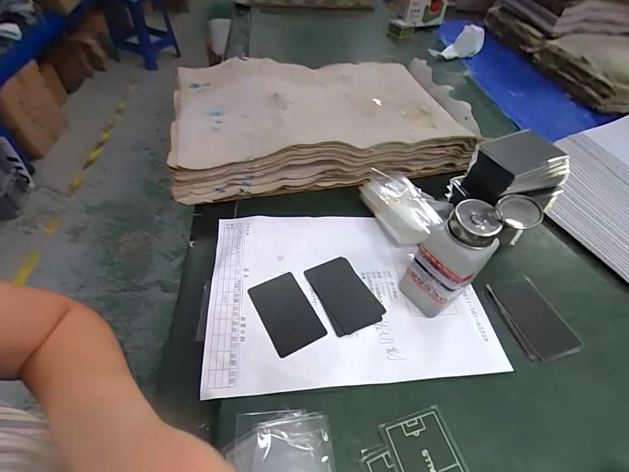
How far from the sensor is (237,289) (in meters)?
0.353

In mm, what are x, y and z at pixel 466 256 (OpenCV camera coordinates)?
(132, 18, 279)

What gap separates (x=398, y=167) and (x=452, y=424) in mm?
330

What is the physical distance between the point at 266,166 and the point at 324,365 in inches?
9.88

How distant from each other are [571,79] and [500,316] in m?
0.751

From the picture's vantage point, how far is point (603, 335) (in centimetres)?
34.4

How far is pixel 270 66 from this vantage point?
521 millimetres

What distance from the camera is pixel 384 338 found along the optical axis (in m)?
0.330

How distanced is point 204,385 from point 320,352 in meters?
0.110

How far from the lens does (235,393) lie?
11.24 inches

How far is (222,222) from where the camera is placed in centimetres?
40.8

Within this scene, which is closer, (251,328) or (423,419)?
(423,419)

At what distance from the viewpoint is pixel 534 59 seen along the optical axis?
84.9 cm

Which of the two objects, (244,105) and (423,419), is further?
(244,105)

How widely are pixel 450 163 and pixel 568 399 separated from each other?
32.9 centimetres

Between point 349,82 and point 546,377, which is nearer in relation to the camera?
point 546,377

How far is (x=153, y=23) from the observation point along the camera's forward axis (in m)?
2.235

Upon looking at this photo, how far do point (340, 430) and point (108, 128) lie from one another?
2.098 metres

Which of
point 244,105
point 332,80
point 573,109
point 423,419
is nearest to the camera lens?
point 423,419

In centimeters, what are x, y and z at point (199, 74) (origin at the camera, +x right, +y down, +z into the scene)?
(-19.0, -26.7, 53.0)

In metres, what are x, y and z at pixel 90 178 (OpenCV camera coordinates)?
(-1.092, -0.279, 1.570)

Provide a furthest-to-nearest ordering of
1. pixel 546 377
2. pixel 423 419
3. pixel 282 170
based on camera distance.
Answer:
1. pixel 282 170
2. pixel 546 377
3. pixel 423 419

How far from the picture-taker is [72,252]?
1.287 metres
